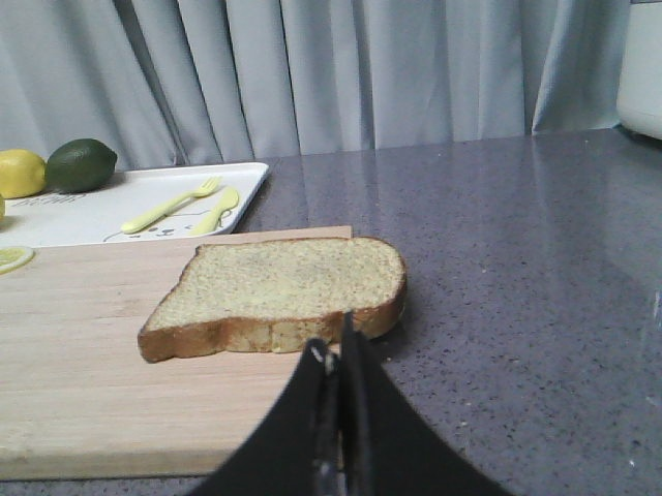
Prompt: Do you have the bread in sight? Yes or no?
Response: Yes

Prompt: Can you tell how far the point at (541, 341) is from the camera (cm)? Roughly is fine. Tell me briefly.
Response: About 28 centimetres from the camera.

